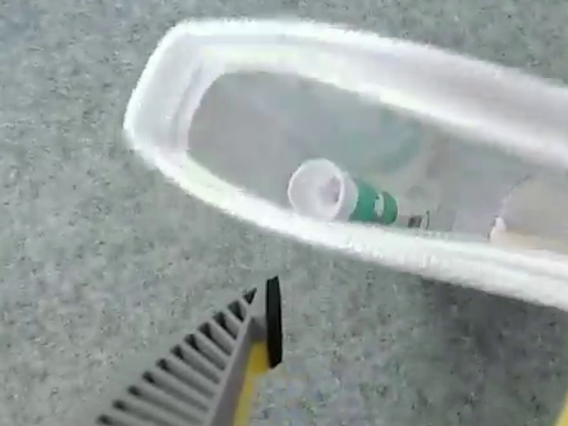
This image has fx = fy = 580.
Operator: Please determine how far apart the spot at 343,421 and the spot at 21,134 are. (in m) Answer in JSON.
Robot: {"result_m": 0.242}
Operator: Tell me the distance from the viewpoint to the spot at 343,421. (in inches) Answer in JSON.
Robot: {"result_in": 12.0}
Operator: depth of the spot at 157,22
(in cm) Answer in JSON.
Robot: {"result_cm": 36.8}
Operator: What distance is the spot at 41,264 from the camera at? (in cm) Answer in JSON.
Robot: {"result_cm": 32.2}
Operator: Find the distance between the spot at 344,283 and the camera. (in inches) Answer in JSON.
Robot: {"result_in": 12.8}
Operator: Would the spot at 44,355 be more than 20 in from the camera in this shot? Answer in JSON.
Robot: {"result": false}
